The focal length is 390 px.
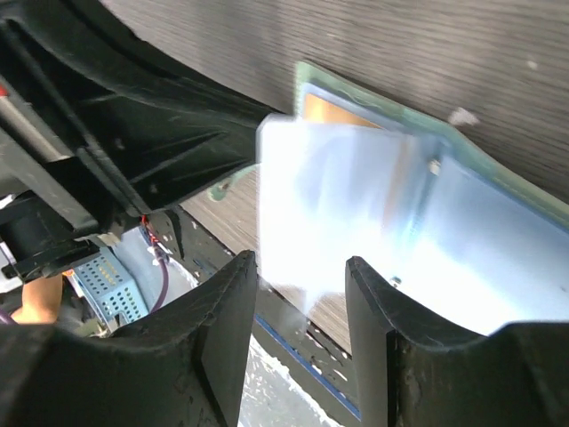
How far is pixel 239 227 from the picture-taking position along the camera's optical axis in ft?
1.017

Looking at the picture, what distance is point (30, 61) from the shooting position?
4.99 inches

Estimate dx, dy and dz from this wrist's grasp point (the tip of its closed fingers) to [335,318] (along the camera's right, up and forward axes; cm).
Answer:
(2.9, -5.4, 11.1)

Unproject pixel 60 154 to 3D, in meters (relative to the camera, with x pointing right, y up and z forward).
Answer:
(-0.082, 0.022, 0.146)

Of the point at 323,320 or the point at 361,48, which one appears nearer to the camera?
the point at 361,48

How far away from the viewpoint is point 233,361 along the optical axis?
0.102 meters

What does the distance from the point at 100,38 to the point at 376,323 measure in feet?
0.436

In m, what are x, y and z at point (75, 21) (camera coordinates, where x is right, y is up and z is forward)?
(-0.070, 0.064, 0.132)

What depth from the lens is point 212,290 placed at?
0.101 metres

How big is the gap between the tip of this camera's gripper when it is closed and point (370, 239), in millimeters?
35

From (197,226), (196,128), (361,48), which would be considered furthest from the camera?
(197,226)

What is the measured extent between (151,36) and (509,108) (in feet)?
0.800

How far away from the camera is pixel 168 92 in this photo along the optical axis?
153 millimetres

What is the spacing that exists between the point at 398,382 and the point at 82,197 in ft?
0.480

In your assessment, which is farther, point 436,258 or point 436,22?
point 436,258

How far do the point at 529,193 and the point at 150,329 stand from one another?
11.9 cm

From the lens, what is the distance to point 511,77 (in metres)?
0.110

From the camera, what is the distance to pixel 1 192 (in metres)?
0.166

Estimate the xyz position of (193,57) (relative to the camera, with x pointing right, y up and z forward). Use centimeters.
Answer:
(-5.6, 9.7, 24.3)

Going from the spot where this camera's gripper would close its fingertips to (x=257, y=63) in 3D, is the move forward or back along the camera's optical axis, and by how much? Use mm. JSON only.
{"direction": "forward", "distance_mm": 49}

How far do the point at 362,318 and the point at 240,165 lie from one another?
114 mm

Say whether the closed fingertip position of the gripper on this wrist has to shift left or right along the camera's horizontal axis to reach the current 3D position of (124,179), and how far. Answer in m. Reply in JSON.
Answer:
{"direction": "left", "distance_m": 0.073}

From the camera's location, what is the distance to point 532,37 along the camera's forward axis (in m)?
0.102

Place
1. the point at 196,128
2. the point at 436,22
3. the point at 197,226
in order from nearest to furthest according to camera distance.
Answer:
1. the point at 436,22
2. the point at 196,128
3. the point at 197,226

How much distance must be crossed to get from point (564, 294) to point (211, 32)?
209mm

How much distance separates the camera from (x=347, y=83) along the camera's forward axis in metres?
0.156
